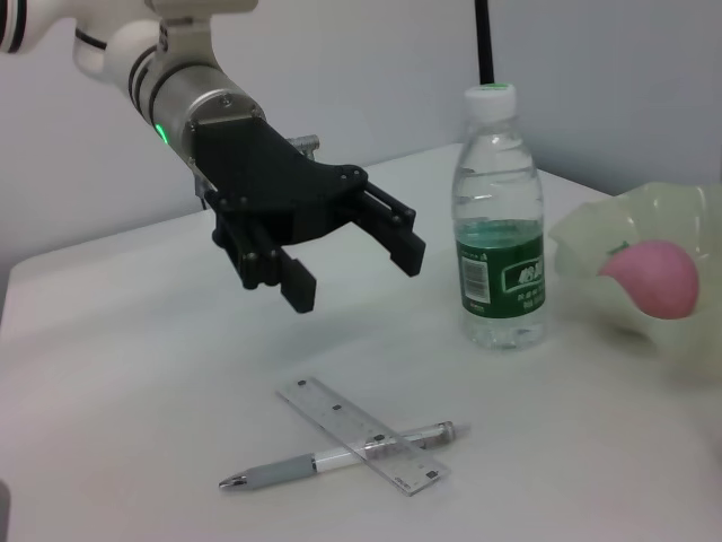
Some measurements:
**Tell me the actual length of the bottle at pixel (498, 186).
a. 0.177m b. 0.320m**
a. 0.177m

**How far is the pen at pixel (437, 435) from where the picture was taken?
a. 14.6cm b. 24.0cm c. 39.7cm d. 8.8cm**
c. 39.7cm

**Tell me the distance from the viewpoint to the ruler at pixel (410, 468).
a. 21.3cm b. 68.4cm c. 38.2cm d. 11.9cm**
c. 38.2cm

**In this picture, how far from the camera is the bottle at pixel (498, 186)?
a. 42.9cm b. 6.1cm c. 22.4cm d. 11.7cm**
a. 42.9cm

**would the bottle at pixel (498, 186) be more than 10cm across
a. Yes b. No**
b. No

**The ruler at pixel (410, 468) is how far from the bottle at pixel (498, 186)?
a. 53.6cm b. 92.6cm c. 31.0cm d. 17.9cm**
d. 17.9cm

